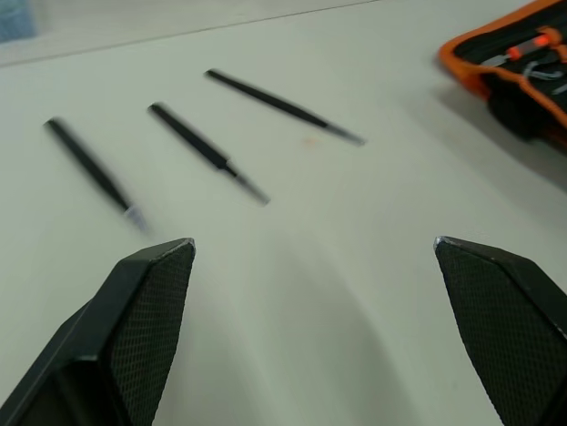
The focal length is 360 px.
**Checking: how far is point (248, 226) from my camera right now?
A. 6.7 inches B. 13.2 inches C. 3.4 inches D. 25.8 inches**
A.

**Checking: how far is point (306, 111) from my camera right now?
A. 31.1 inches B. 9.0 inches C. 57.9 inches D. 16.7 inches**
B.

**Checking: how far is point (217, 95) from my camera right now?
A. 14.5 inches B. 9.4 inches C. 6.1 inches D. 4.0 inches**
B.

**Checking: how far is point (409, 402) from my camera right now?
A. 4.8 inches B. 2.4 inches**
A.

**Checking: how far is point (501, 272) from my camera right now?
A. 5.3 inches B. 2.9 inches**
B.

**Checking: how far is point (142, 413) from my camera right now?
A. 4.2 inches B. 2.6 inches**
B.

